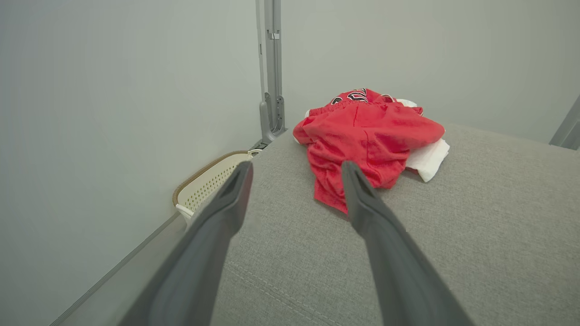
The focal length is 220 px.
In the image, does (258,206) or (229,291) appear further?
(258,206)

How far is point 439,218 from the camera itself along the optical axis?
248mm

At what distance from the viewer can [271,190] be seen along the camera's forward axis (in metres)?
0.30

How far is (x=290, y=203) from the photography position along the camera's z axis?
0.28 meters

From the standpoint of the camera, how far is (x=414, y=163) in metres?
0.30

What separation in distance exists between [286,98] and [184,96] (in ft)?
1.72

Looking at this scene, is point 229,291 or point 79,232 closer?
point 229,291

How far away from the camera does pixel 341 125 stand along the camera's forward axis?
0.913 ft

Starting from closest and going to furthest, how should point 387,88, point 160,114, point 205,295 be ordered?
point 205,295 → point 160,114 → point 387,88

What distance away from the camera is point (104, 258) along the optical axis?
0.46 m

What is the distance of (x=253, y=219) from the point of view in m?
0.27

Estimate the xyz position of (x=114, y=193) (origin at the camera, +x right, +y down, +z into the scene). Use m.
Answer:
(-0.364, 0.078, 0.453)

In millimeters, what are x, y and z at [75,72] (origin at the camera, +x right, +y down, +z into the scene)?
(-352, -137, 348)

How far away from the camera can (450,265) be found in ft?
0.68

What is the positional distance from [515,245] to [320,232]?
19.9cm

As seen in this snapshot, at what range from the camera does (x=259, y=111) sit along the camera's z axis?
0.91 metres

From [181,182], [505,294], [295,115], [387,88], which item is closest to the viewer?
[505,294]

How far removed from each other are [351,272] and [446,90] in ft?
2.43

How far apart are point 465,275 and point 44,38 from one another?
60.7 centimetres

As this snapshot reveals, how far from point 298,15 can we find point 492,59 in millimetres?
634

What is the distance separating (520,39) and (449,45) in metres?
0.17

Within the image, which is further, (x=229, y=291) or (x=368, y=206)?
(x=229, y=291)

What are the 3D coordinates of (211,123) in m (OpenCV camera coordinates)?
(-0.235, -0.097, 0.672)
